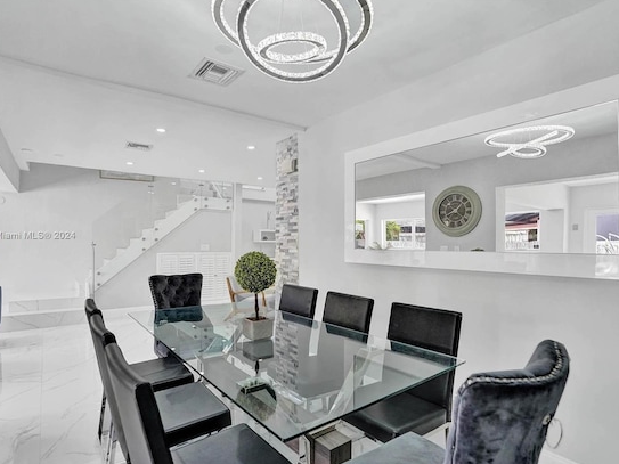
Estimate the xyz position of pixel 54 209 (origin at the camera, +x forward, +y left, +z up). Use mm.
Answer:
(6745, 4866, 433)

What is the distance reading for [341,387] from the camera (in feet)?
5.24

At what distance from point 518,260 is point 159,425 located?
2212 millimetres

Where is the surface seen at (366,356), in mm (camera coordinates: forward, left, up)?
(2031, -313, -690)

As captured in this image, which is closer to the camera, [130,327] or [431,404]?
[431,404]

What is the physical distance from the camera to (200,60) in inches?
103

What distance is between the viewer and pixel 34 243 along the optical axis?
260 inches

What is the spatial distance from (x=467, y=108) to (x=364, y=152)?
964 millimetres

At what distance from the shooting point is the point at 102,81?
9.43 ft

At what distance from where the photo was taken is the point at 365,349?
2.16 meters

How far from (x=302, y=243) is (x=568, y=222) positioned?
261 centimetres

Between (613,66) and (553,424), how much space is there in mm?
2030

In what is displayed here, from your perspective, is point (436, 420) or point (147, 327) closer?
point (436, 420)

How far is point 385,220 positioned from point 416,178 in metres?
0.46

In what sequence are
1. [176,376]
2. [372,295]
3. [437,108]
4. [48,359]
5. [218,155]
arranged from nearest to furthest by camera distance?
[176,376] < [437,108] < [372,295] < [48,359] < [218,155]

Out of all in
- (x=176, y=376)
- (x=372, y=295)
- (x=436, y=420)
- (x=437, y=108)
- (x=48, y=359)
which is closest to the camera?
(x=436, y=420)

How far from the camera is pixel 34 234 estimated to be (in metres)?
6.57

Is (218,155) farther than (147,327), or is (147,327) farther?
(218,155)

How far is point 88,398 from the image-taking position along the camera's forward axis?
10.2 feet

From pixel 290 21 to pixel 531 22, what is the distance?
143 cm

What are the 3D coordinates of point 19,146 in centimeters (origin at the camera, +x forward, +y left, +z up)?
(480, 393, 116)

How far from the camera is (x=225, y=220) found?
27.9 feet

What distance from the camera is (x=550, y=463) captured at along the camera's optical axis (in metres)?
2.18
